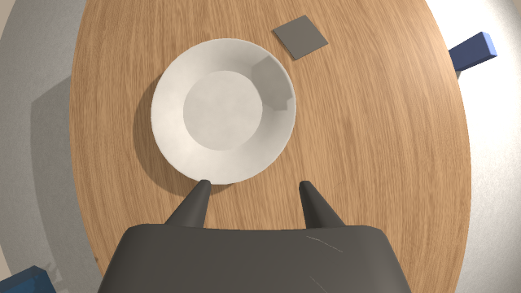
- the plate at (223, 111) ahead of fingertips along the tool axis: 17cm
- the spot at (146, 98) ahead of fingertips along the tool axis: 19cm
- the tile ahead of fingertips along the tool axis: 22cm
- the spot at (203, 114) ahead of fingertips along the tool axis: 17cm
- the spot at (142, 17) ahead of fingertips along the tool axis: 27cm
